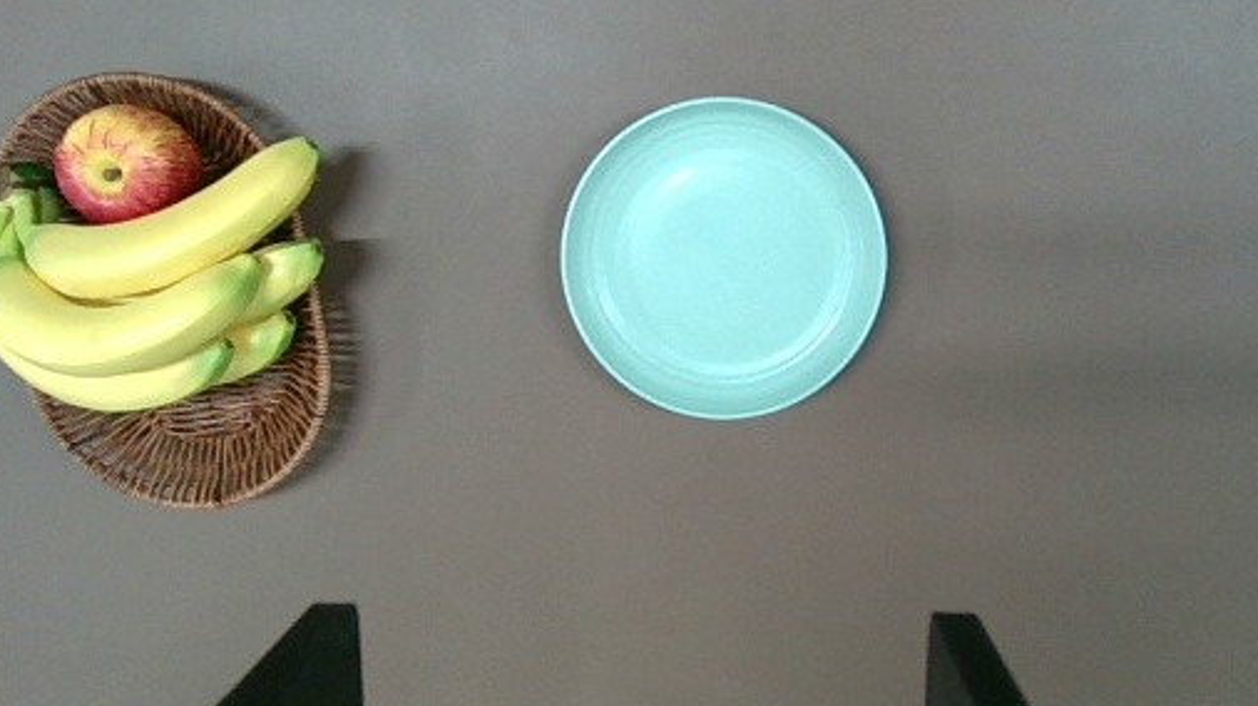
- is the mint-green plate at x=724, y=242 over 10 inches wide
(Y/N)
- N
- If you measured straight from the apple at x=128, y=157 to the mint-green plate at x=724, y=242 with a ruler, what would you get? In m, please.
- about 0.349 metres
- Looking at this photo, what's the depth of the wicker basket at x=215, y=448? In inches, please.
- about 25.2 inches
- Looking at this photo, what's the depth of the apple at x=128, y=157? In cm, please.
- about 54.5 centimetres
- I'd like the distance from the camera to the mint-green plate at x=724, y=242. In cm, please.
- about 60.7 centimetres
